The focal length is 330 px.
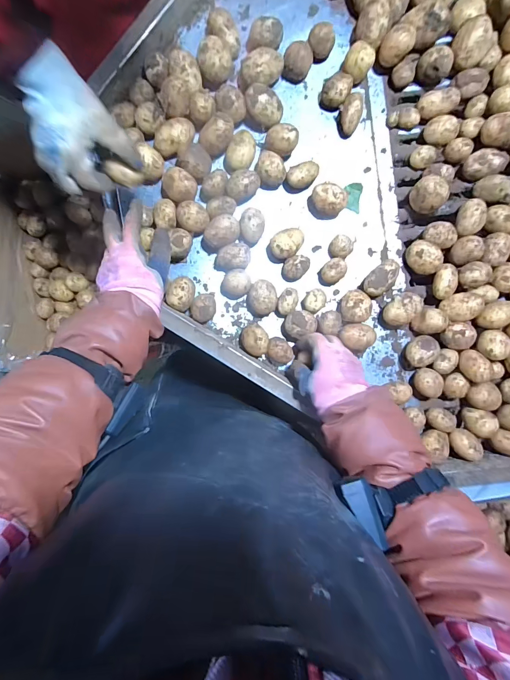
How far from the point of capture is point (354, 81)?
1.639ft

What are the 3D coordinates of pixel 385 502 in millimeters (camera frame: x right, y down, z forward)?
(138, 171, 349)

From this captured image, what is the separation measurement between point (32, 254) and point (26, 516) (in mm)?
665

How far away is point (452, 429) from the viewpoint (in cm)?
52.6

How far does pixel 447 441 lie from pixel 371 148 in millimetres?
479

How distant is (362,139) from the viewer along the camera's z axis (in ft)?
1.73

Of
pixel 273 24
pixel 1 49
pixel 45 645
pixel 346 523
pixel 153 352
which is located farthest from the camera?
pixel 153 352

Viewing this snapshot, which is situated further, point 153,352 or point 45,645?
point 153,352

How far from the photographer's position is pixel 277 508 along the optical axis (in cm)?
20.8

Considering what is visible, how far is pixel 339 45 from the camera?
518 mm

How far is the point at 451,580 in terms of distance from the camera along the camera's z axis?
291 mm

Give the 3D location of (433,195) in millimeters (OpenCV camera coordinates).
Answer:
(258, -209, 479)

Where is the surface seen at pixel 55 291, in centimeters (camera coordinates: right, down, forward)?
(-43.6, -10.6, 72.2)

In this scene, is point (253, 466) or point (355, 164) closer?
point (253, 466)

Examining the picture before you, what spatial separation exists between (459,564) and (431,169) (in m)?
0.51

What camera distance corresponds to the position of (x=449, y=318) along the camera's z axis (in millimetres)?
508

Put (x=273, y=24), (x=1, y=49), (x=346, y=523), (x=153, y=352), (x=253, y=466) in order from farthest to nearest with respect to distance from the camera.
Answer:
(x=153, y=352) → (x=273, y=24) → (x=1, y=49) → (x=253, y=466) → (x=346, y=523)

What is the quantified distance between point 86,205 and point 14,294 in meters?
0.24

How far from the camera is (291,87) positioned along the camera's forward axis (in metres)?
0.52

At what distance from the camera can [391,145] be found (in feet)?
1.72

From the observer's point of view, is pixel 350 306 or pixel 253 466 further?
pixel 350 306

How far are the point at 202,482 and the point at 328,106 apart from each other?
561 mm

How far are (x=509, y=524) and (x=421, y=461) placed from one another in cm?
48.2
